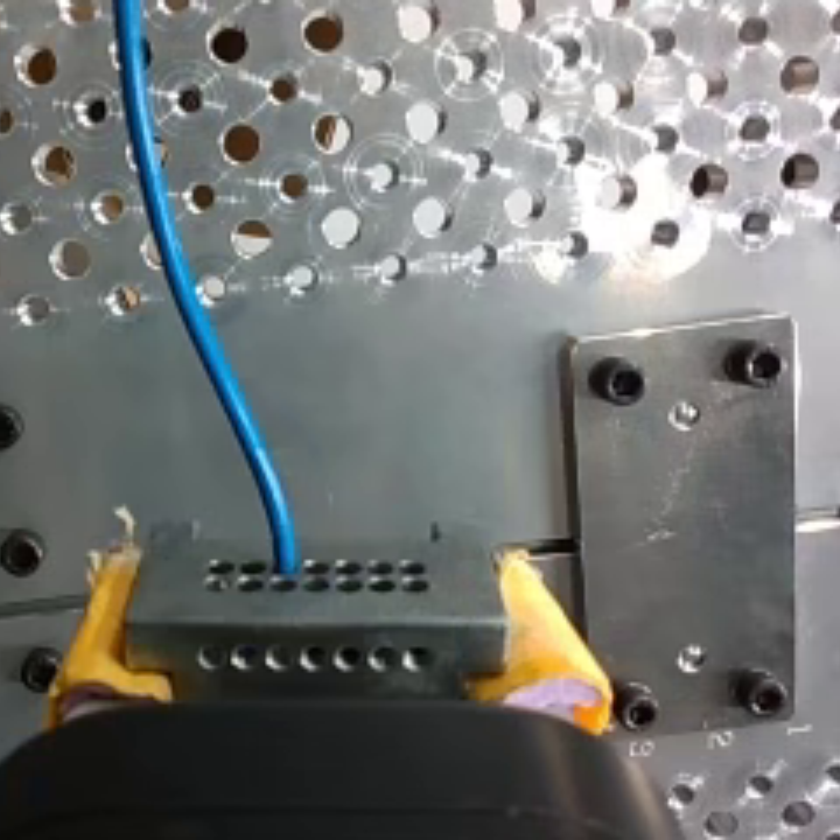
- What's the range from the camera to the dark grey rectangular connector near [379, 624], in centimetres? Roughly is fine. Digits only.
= 11
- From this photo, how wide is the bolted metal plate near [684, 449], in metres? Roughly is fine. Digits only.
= 0.05
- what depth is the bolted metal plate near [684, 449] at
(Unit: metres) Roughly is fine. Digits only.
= 0.24
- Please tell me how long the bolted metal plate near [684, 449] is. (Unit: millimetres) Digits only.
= 99
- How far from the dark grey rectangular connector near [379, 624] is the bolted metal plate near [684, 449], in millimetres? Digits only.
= 156
